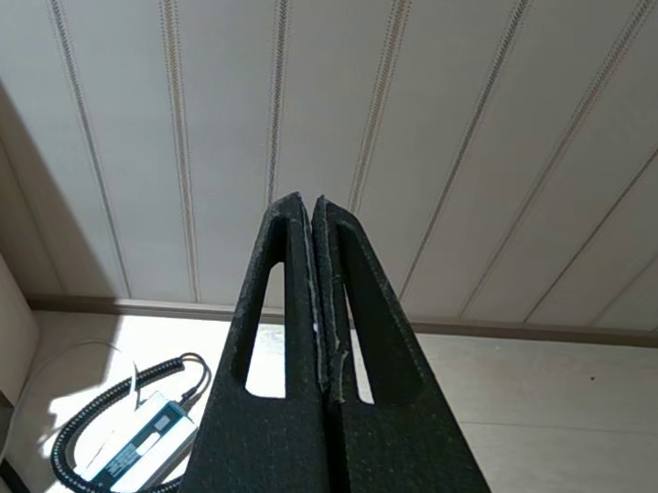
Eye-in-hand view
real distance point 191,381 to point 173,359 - 6 cm.
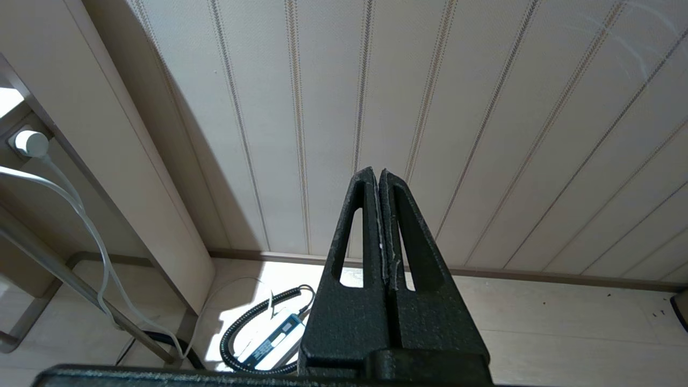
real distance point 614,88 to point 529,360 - 74 cm.
